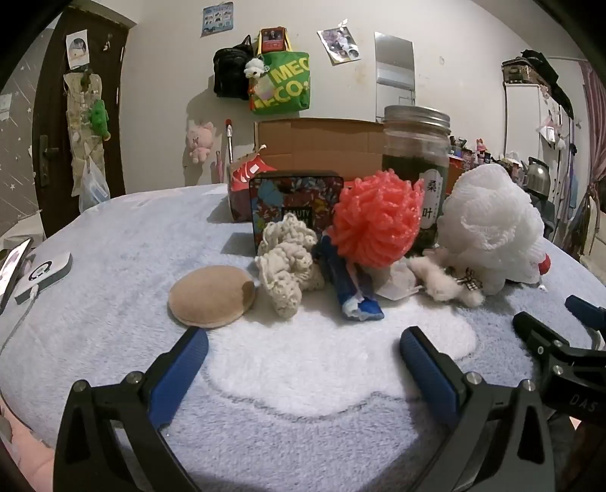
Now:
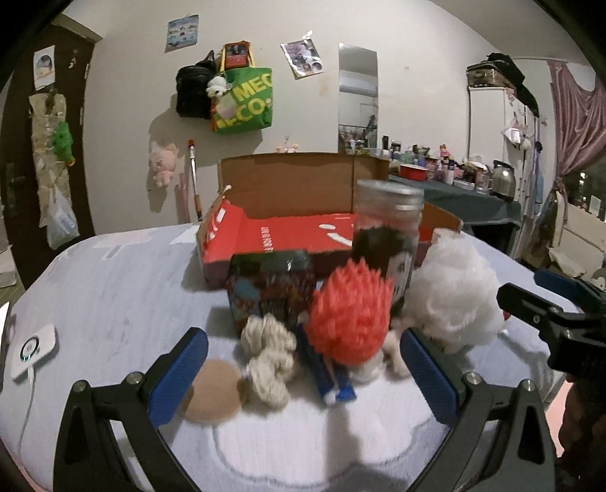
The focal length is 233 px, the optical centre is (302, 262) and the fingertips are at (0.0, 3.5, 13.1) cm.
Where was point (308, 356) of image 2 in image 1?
[330, 267]
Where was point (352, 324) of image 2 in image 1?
[378, 198]
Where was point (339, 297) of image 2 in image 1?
[365, 181]
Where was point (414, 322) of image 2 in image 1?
[448, 251]
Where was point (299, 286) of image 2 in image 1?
[325, 194]
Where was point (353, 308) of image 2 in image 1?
[379, 184]
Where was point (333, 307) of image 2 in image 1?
[358, 185]
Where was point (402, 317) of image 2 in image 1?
[434, 248]
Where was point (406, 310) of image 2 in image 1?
[439, 237]
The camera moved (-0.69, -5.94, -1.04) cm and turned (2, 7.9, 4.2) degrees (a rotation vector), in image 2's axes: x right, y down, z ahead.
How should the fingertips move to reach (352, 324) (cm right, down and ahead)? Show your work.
Match in image 1: (378, 198)
Lens distortion: small
Corrected for the turn = (378, 198) rotated by (-2, -7.9, -4.2) degrees = (339, 205)
Parallax in y = 205 − 324 = -119 px
Pixels from centre = 205 − 262 = -57 px
Depth = (focal length × move down − pixels from centre × move ahead) / parallax = (233 × (-5.94) − (-57) × (-1.04)) / (-119) = (-1384.02 − 59.28) / (-119) = -1443.3 / (-119) = 12.1 cm
Right of the camera ≈ 2.7 cm
Down from the camera ≈ 3.4 cm
Offset = (right, down, depth) − fingertips = (2.7, 3.4, 12.1) − (0.0, 3.5, 13.1) = (2.7, -0.1, -1.0) cm
Is that point where the fingertips would close? maybe
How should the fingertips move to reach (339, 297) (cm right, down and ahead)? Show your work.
Match in image 1: (365, 181)
Lens distortion: small
Corrected for the turn = (365, 181) rotated by (-2, -7.9, -4.2) degrees = (326, 189)
Parallax in y = 189 − 297 = -108 px
Pixels from centre = 189 − 262 = -73 px
Depth = (focal length × move down − pixels from centre × move ahead) / parallax = (233 × (-5.94) − (-73) × (-1.04)) / (-108) = (-1384.02 − 75.92) / (-108) = -1459.94 / (-108) = 13.5 cm
Right of the camera = (x − centre x) × depth / focal length = (339 − 302) × 13.5 / 233 = 2.1 cm
Down from the camera = (y − centre y) × depth / focal length = (297 − 262) × 13.5 / 233 = 2.0 cm
Offset = (right, down, depth) − fingertips = (2.1, 2.0, 13.5) − (0.0, 3.5, 13.1) = (2.1, -1.5, 0.4) cm
Is that point where the fingertips would close? maybe
